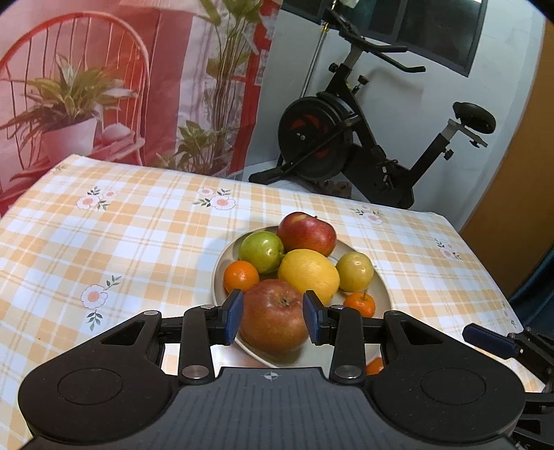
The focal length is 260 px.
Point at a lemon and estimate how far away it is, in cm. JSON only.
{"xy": [304, 269], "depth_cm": 23.9}
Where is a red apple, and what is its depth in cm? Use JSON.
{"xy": [301, 230], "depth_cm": 28.0}
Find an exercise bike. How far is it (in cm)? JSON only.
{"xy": [318, 127], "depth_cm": 124.7}
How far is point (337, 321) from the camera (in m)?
0.107
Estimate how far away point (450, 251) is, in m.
0.426
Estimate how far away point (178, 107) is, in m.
0.641
